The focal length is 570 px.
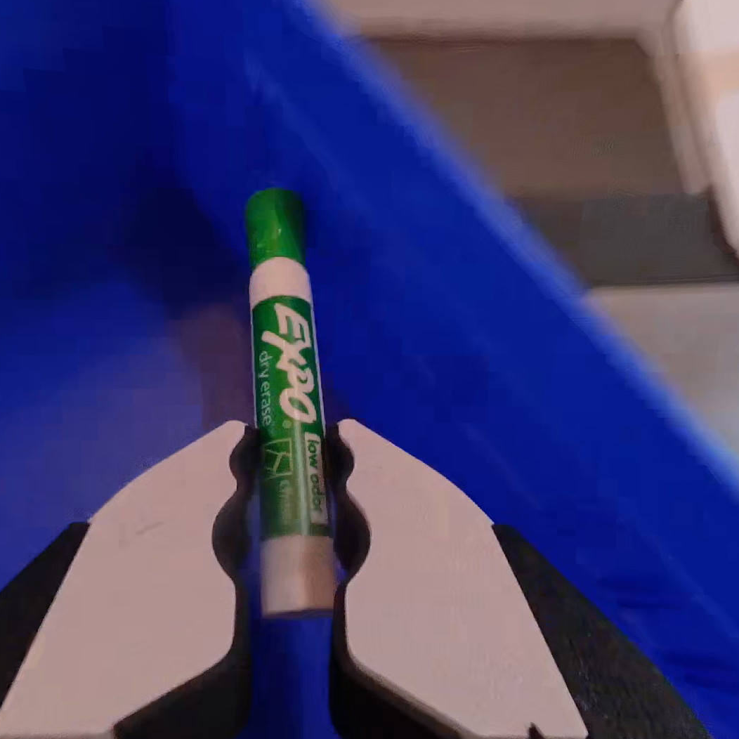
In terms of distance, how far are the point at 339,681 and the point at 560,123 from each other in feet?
0.92

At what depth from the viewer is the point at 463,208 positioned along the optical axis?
0.14 meters

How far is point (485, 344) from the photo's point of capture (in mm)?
147

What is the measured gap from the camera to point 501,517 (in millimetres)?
175

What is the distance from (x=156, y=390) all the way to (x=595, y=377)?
0.482ft

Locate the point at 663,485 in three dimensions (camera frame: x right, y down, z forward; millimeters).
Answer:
(61, 26, 127)

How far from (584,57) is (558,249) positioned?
10.5cm

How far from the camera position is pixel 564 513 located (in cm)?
15.3

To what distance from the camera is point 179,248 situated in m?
0.23

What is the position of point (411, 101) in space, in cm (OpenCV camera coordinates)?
(1.5, -11.5, 28.2)

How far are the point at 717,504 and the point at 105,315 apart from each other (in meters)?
0.20

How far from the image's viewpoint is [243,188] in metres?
0.20

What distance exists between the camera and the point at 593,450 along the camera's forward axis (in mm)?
137

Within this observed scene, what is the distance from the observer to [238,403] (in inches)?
8.18

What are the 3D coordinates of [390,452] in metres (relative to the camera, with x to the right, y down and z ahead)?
(0.004, 0.018, 0.114)

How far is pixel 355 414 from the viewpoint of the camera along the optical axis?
21.3cm
